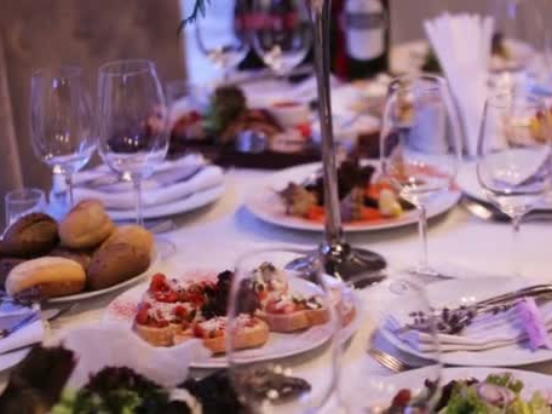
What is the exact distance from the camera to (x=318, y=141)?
194cm

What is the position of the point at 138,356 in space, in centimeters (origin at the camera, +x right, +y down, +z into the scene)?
(-13, 14, 94)

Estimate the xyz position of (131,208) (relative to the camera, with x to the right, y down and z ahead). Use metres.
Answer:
(-0.23, 0.00, 1.64)

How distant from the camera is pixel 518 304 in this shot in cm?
116

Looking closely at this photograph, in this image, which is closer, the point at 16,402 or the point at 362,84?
the point at 16,402

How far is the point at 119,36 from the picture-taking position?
252 centimetres

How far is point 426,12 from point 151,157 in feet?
10.3

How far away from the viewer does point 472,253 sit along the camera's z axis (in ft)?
4.73

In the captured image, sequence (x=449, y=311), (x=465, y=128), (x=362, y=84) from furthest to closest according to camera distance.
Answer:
(x=362, y=84) > (x=465, y=128) > (x=449, y=311)

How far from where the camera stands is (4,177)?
2033 mm

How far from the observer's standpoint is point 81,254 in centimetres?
135

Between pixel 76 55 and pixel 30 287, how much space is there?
1.26 m

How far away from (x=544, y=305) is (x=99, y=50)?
1582 mm

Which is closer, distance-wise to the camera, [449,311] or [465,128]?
[449,311]

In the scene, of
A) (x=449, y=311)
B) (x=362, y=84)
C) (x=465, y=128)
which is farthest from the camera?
(x=362, y=84)

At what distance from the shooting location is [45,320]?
1240 millimetres

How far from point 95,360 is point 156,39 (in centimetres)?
179

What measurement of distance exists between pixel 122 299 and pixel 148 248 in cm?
12

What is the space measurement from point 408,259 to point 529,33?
1.17 metres

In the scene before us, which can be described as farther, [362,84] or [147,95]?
[362,84]

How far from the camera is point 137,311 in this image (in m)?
1.20

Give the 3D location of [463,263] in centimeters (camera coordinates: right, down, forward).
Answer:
(26, 8, 141)

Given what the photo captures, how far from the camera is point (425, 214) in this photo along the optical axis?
4.64ft
